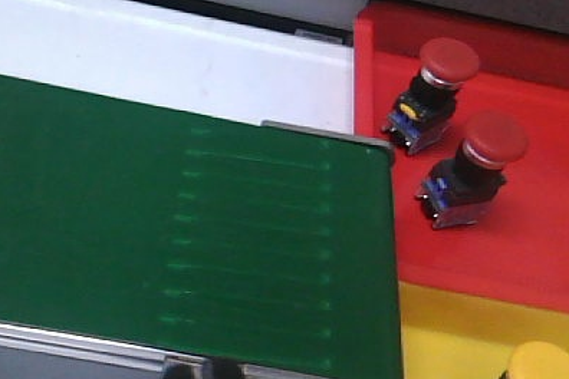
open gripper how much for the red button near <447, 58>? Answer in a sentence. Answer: Measured across, the red button near <447, 58> comes to 4 cm.
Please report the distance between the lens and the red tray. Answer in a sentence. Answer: The camera depth at the red tray is 47 cm.
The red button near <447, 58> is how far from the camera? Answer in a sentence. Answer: In camera coordinates, the red button near <447, 58> has a depth of 44 cm.
